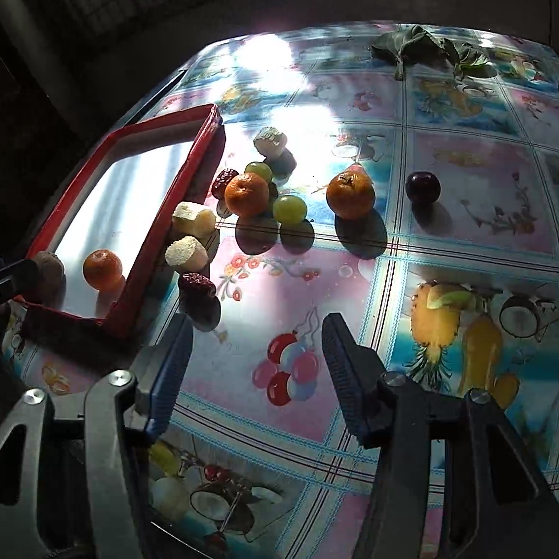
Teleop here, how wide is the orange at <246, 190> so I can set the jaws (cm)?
Around 3.5 cm across.
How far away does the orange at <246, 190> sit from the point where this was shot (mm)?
That's 232 mm.
